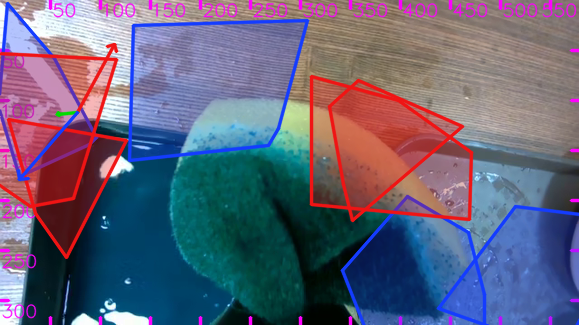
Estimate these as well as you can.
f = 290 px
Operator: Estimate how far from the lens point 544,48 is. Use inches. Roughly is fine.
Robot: 12 inches
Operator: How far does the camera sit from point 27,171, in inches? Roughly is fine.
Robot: 7 inches
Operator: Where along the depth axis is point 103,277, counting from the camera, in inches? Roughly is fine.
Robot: 8 inches
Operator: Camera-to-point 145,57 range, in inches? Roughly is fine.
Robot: 8 inches
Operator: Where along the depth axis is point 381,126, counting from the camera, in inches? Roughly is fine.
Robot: 10 inches
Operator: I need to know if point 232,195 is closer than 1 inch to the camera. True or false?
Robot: false
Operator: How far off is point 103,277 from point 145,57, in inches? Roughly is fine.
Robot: 6 inches
